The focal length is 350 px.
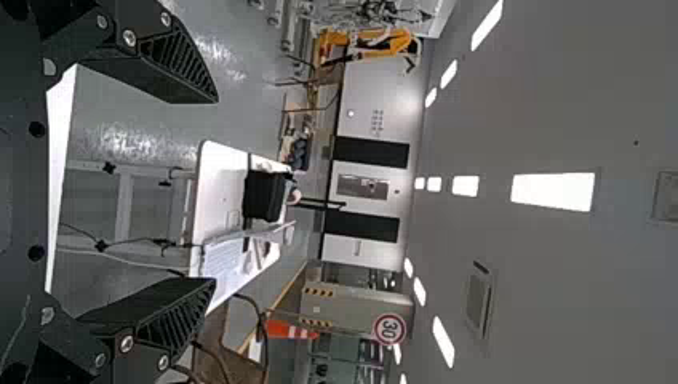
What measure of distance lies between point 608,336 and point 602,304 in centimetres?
18.0

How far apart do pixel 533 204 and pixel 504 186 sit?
2.610 feet

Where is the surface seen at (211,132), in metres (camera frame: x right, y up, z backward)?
(-0.987, 0.455, -2.672)

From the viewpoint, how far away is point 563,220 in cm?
258.5

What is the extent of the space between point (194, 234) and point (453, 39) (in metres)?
7.762

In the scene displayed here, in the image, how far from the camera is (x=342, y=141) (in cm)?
952.9

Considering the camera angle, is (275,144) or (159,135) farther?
(275,144)

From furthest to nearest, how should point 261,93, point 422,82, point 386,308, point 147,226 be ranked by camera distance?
point 422,82
point 386,308
point 261,93
point 147,226

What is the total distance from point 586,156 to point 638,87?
54.4cm

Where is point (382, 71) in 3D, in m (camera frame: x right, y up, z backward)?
(1.169, 3.219, -9.296)

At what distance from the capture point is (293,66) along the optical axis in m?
4.782

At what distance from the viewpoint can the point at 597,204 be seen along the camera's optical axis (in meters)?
2.227

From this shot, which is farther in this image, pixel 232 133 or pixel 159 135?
pixel 232 133

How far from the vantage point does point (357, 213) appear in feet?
31.604

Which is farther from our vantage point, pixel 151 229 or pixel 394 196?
pixel 394 196

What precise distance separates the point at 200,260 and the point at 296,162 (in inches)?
174.96

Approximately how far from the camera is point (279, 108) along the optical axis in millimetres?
4359

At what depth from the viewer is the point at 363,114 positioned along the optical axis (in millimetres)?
9386

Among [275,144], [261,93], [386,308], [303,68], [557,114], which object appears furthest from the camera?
[386,308]

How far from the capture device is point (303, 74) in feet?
16.898

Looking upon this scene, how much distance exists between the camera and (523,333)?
9.769ft

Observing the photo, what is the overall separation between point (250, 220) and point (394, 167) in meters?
8.197

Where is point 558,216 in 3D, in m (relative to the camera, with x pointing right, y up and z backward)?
(1.695, -0.202, -2.655)
